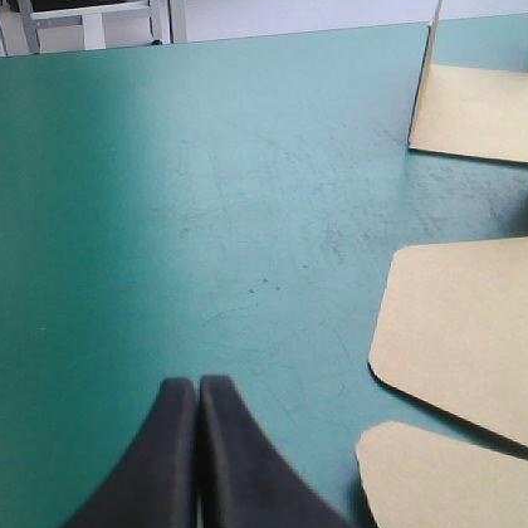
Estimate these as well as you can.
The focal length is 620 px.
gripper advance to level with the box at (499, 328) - 216 mm
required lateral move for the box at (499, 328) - Right
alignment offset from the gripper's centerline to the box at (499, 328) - 175 mm right, 91 mm down
